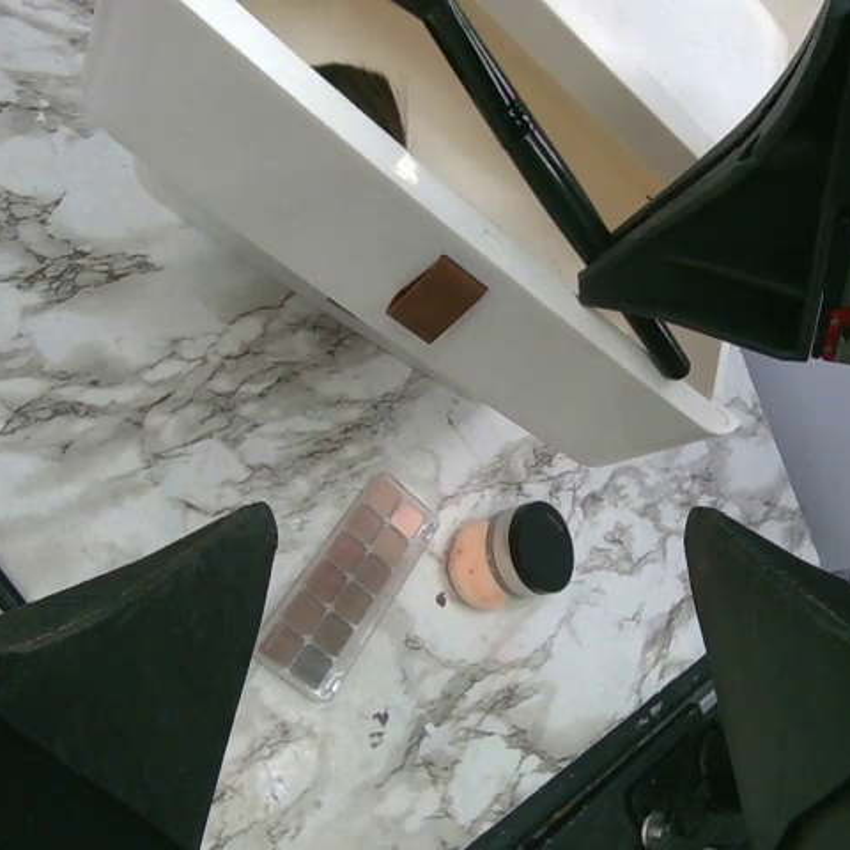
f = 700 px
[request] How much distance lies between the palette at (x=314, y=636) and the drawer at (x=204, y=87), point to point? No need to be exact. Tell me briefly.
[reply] Somewhere around 11 inches.
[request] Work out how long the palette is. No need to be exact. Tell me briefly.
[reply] Maybe 5 inches.
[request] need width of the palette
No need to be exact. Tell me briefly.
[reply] Somewhere near 2 inches.
